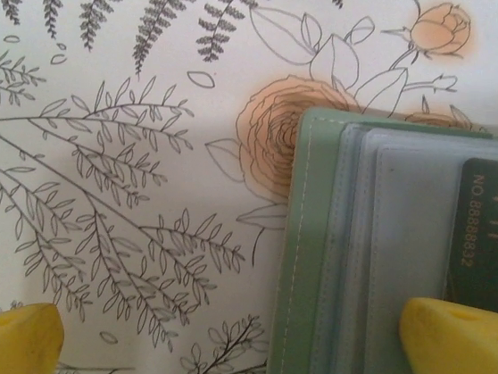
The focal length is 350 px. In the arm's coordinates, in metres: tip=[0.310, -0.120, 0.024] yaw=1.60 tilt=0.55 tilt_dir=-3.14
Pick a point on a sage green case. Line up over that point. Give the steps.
Sage green case: pixel (326, 160)
Spot straight below the gripper: (233, 307)
Gap right in the image ≈ 0.026 m
Gap up in the image ≈ 0.042 m
Image right, in the arm's axes = (cos(yaw), sin(yaw)) = (cos(1.60), sin(1.60)) = (-0.029, 1.000)
Image up, in the arm's axes = (-sin(yaw), cos(yaw)) = (-1.000, -0.029)
Move = gap right × image right + gap up × image up = 0.026 × (-0.029, 1.000) + 0.042 × (-1.000, -0.029) = (-0.043, 0.025) m
New position = tip + move = (0.310, -0.120) + (-0.043, 0.025) = (0.267, -0.095) m
Length of the move = √((-0.043)² + 0.025²) = 0.050 m
Already lined up (within 0.02 m)? 0.050 ≥ 0.02, so no
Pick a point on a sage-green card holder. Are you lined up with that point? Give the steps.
Sage-green card holder: pixel (336, 344)
Spot straight below the gripper: (233, 307)
Gap right in the image ≈ 0.028 m
Gap up in the image ≈ -0.009 m
Image right, in the arm's axes = (cos(yaw), sin(yaw)) = (cos(1.60), sin(1.60)) = (-0.029, 1.000)
Image up, in the arm's axes = (-sin(yaw), cos(yaw)) = (-1.000, -0.029)
Move = gap right × image right + gap up × image up = 0.028 × (-0.029, 1.000) + (-0.009) × (-1.000, -0.029) = (0.008, 0.028) m
New position = tip + move = (0.310, -0.120) + (0.008, 0.028) = (0.318, -0.092) m
Length of the move = √(0.008² + 0.028²) = 0.029 m
Lined up (within 0.02 m)? 0.029 ≥ 0.02, so no
